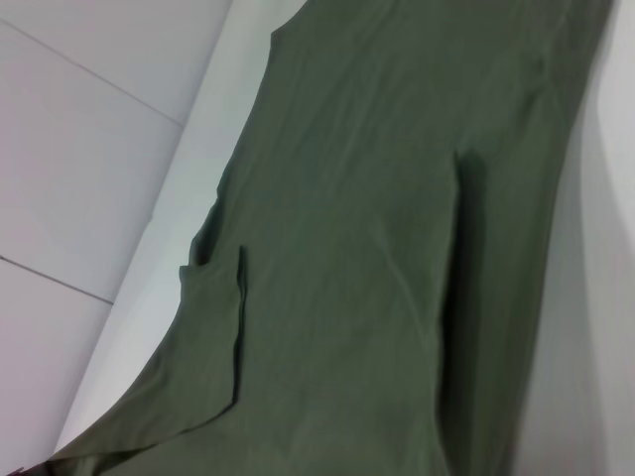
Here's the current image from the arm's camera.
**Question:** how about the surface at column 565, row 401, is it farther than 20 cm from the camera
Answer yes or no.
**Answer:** Yes

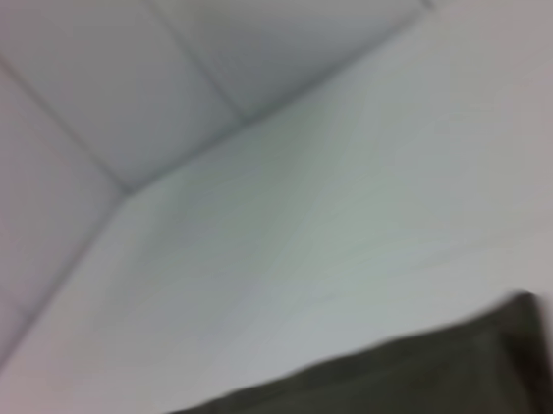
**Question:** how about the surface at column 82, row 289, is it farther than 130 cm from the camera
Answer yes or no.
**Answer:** No

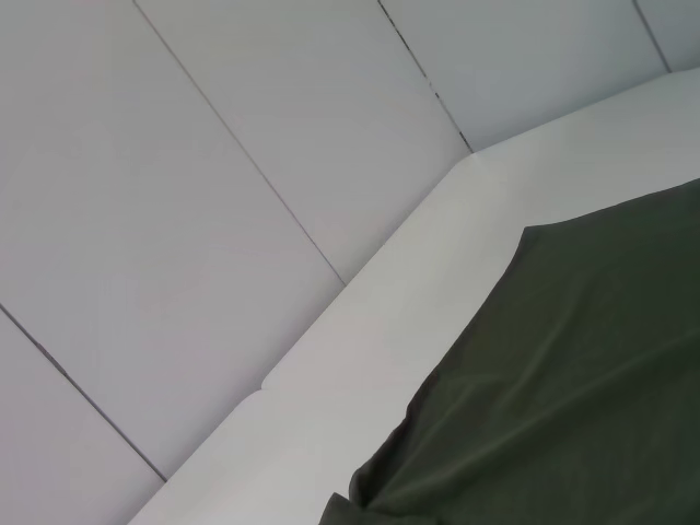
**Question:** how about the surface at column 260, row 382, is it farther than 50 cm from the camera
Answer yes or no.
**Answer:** Yes

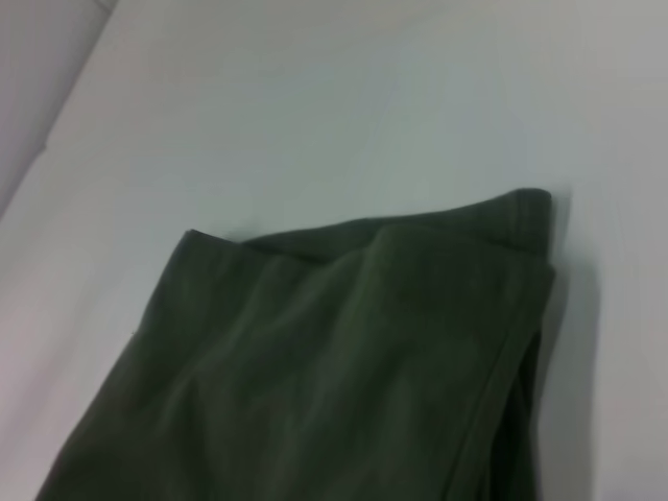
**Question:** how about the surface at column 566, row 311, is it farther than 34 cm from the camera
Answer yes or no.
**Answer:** No

